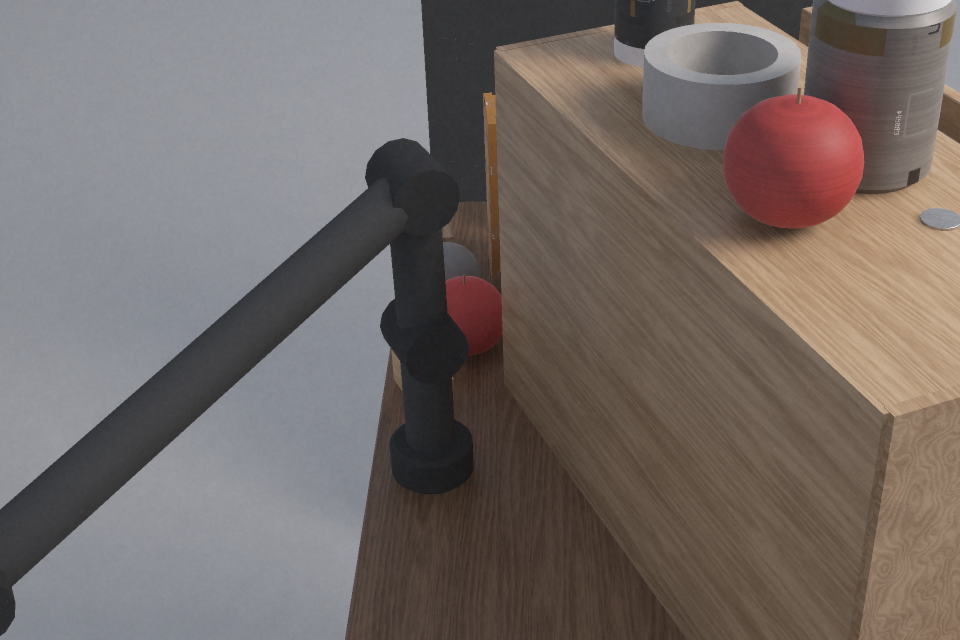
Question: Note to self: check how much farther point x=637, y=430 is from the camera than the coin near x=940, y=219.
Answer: The additional distance from the camera to point x=637, y=430, beyond the coin near x=940, y=219, is 153 mm.

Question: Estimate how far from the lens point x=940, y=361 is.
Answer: Point x=940, y=361 has a depth from the camera of 744 mm.

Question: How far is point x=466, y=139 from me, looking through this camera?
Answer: Along the camera's viewing axis, point x=466, y=139 is 1928 mm out.

